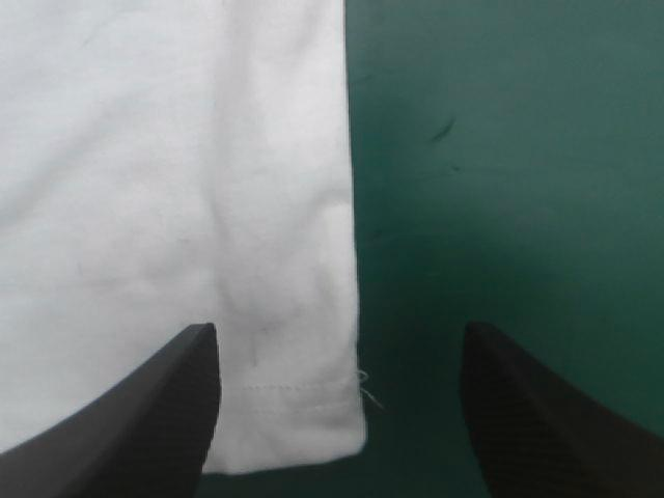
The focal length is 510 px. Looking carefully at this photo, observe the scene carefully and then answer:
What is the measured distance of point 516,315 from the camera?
13.9cm

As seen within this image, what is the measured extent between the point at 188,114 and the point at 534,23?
8.9 cm

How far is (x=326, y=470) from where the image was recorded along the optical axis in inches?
5.83

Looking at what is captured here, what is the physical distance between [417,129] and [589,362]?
0.079 meters

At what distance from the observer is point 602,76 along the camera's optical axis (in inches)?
5.05

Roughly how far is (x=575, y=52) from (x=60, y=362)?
15.8cm

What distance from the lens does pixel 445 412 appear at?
14.4cm

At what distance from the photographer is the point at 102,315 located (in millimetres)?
140

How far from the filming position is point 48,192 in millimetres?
134

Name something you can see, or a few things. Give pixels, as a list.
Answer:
- loose thread (367, 394)

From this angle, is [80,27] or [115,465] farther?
[80,27]

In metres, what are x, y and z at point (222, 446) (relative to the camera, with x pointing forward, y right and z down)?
(0.145, -0.030, 0.062)

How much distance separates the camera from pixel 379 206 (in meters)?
0.135

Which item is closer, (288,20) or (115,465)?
(115,465)

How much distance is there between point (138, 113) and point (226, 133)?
0.075 ft

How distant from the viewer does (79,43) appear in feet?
0.418

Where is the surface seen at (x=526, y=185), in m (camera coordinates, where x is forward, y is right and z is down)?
(0.133, 0.051, -0.010)
